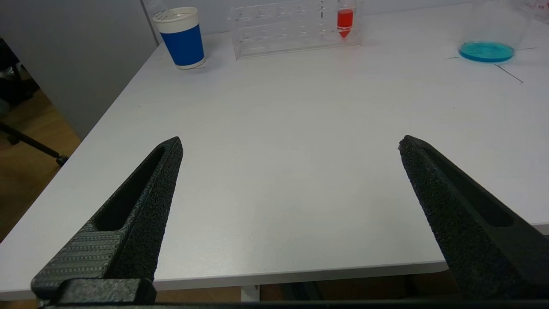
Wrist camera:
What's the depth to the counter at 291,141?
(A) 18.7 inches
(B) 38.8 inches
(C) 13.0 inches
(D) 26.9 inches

C

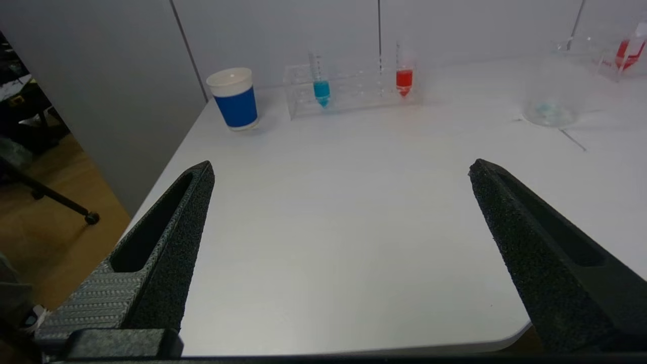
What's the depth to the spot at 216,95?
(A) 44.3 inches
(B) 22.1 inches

B

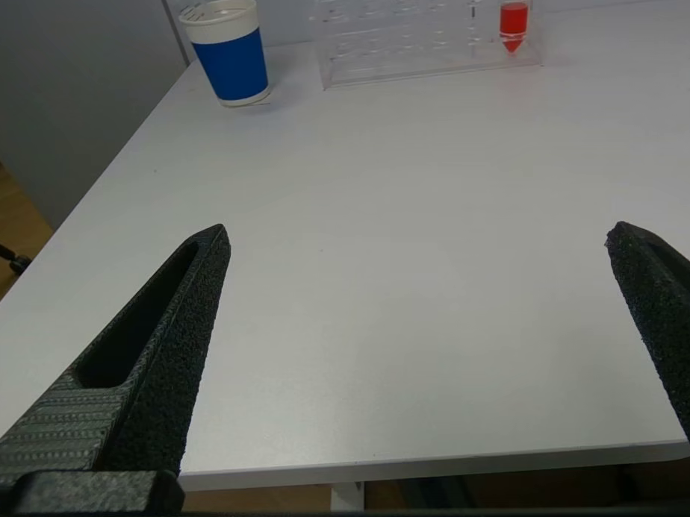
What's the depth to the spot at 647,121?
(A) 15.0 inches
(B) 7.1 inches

A

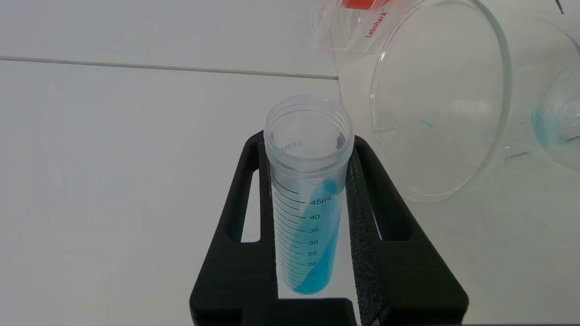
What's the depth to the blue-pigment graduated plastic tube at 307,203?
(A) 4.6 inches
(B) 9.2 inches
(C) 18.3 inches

A

